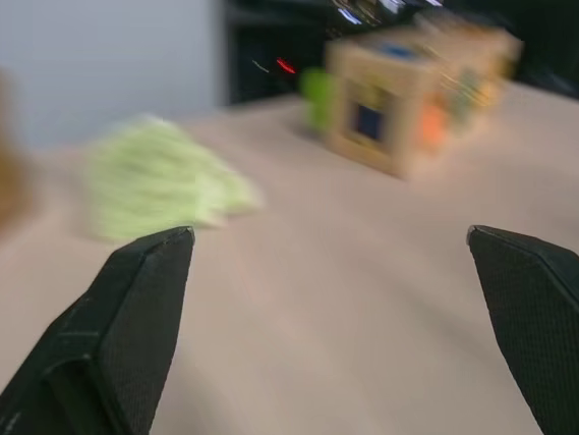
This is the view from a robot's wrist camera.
1. From where this photo was taken, how far away is pixel (345, 121) (inches)?
18.7
2. What distance is pixel (420, 151) from the camera at (inches)?
17.7
3. Of pixel (353, 55) and pixel (148, 218), which one is farther from the camera?
pixel (353, 55)
4. Along the viewing direction, how far away is pixel (179, 178) (inches)?
13.5
